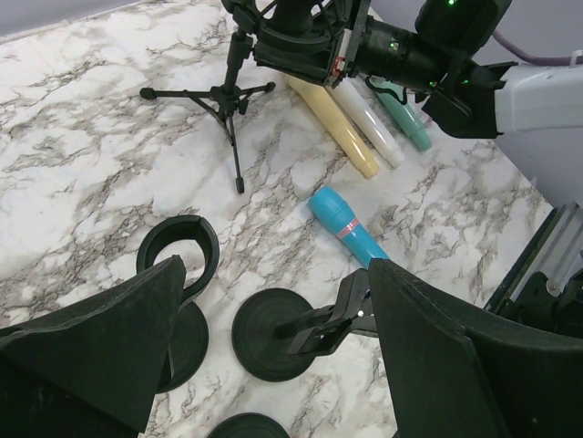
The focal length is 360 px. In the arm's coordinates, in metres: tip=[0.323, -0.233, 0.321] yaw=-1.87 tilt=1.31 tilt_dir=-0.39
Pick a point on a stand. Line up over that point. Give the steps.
Stand: pixel (232, 96)
Spot straight below the gripper: (209, 342)
Gap right in the image ≈ -0.005 m (measured parallel to the ground, though from here the point appears right of the landing spot)
Gap up in the image ≈ 0.291 m
Image right, in the arm's axes = (cos(yaw), sin(yaw)) = (cos(-1.87), sin(-1.87)) = (-0.295, -0.956)
Image up, in the arm's axes = (-sin(yaw), cos(yaw)) = (0.956, -0.295)
Move = gap right * image right + gap up * image up = -0.005 * (-0.295, -0.956) + 0.291 * (0.956, -0.295) = (0.280, -0.081) m
Target = tip + move = (0.323, -0.233) + (0.280, -0.081) = (0.603, -0.314) m
Distance to move = sqrt(0.280^2 + (-0.081)^2) = 0.291 m
Lined up before moving (within 0.02 m)? 0.291 >= 0.02, so no
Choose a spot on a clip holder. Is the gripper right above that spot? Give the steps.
Clip holder: pixel (274, 333)
Spot straight below the gripper: (209, 342)
Gap right in the image ≈ 0.074 m
Gap up in the image ≈ 0.011 m
Image right, in the arm's axes = (cos(yaw), sin(yaw)) = (cos(-1.87), sin(-1.87)) = (-0.295, -0.956)
Image up, in the arm's axes = (-sin(yaw), cos(yaw)) = (0.956, -0.295)
Move = gap right * image right + gap up * image up = 0.074 * (-0.295, -0.956) + 0.011 * (0.956, -0.295) = (-0.011, -0.074) m
Target = tip + move = (0.323, -0.233) + (-0.011, -0.074) = (0.312, -0.307) m
Distance to move = sqrt((-0.011)^2 + (-0.074)^2) = 0.075 m
Lined up (within 0.02 m)? 0.075 >= 0.02, so no
